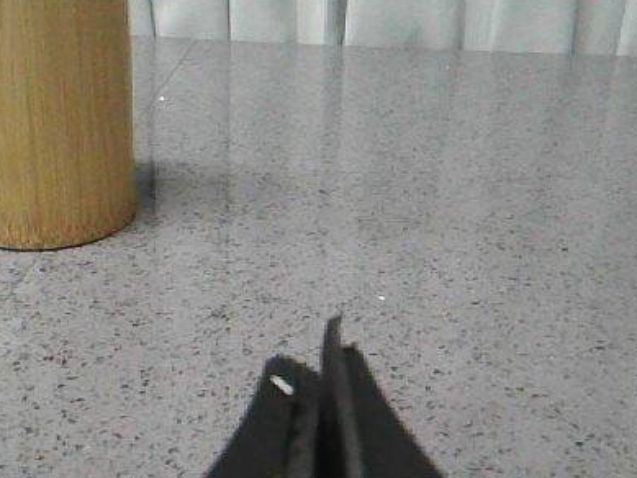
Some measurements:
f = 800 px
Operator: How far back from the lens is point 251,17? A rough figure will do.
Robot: 0.75m.
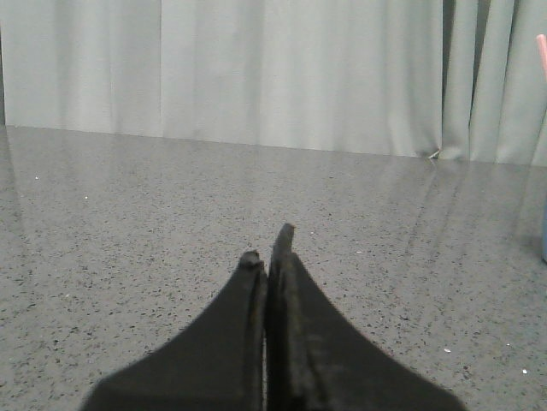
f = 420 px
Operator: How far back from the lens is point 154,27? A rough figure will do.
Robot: 0.73m.
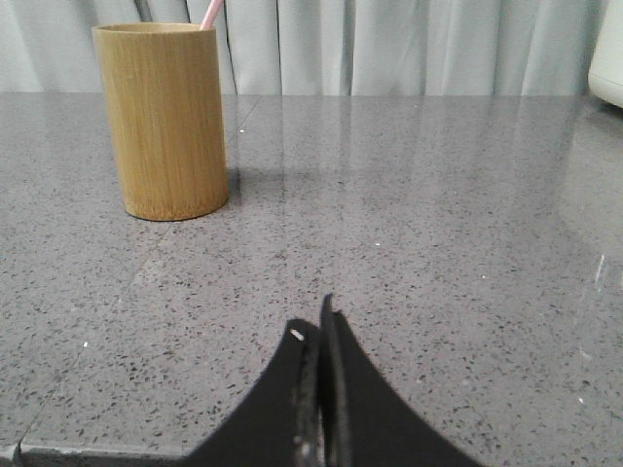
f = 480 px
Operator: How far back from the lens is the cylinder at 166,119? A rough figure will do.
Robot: 0.32m.
